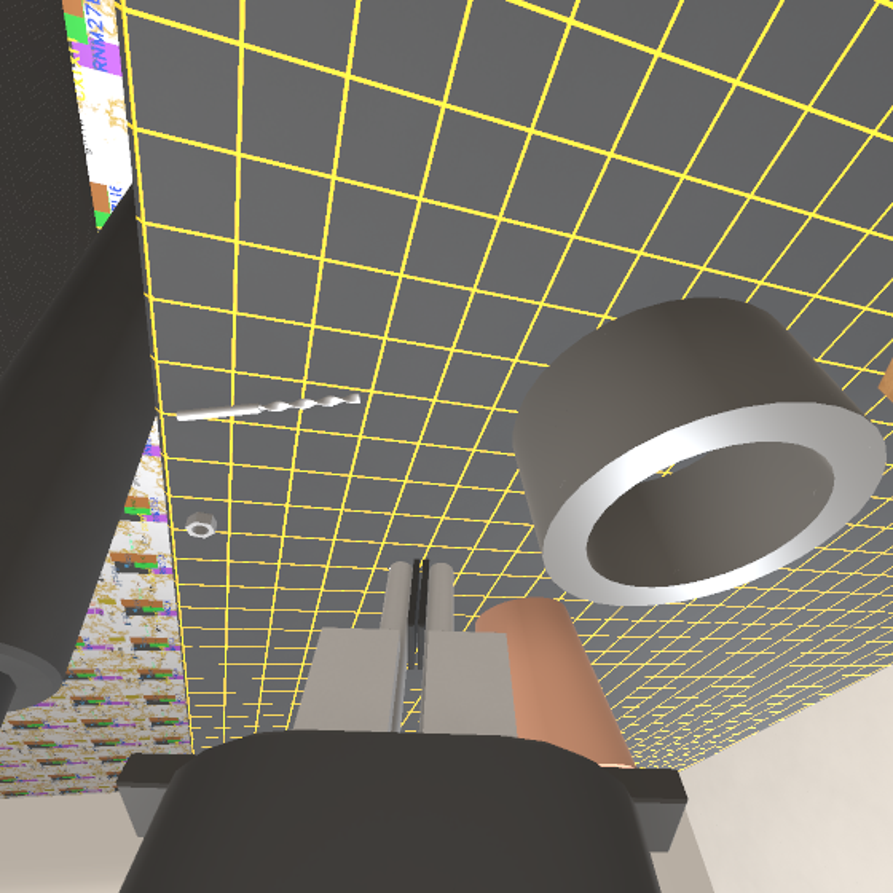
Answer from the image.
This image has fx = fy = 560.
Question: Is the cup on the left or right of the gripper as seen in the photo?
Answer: right

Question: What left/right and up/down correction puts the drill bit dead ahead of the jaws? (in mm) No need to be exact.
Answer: 53 mm left; 31 mm up

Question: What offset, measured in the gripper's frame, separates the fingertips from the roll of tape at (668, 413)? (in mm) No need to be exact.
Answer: 64 mm right; 44 mm up; 14 mm forward

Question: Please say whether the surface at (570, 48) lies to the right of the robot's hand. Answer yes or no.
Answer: yes

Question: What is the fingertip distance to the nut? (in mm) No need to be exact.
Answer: 108 mm

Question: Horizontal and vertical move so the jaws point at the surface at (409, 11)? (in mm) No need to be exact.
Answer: 1 mm left; 128 mm up

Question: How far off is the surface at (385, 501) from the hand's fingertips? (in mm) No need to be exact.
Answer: 77 mm

